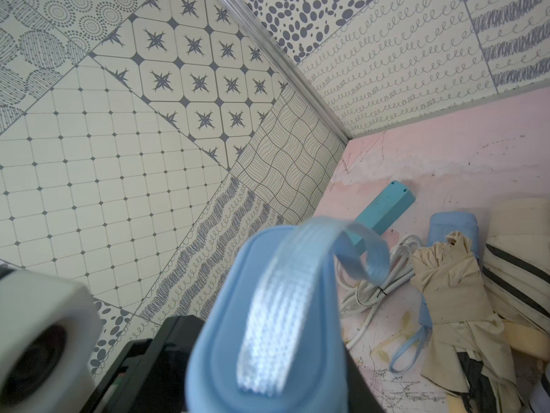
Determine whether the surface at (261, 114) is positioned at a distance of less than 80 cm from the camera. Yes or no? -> Yes
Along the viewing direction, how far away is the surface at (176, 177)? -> I'd say 53.7 cm.
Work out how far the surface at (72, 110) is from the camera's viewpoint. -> It's 44.7 cm away.
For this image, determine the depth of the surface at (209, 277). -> Its depth is about 57.6 cm.
